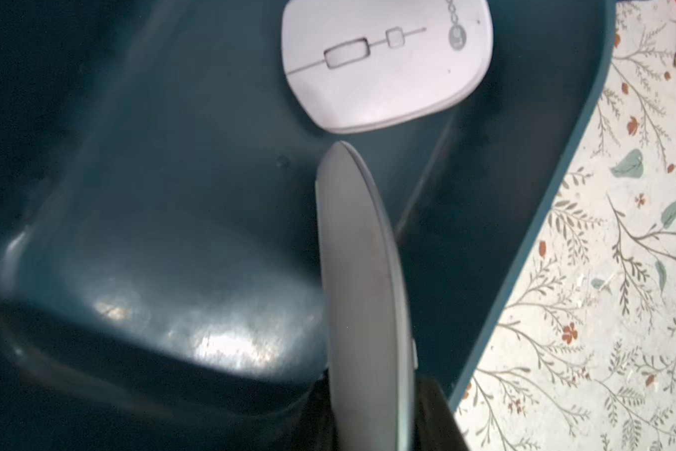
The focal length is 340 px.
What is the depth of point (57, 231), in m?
0.12
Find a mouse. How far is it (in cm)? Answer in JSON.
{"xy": [386, 29], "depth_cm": 12.7}
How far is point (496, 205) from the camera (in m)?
0.13
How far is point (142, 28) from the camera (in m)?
0.12
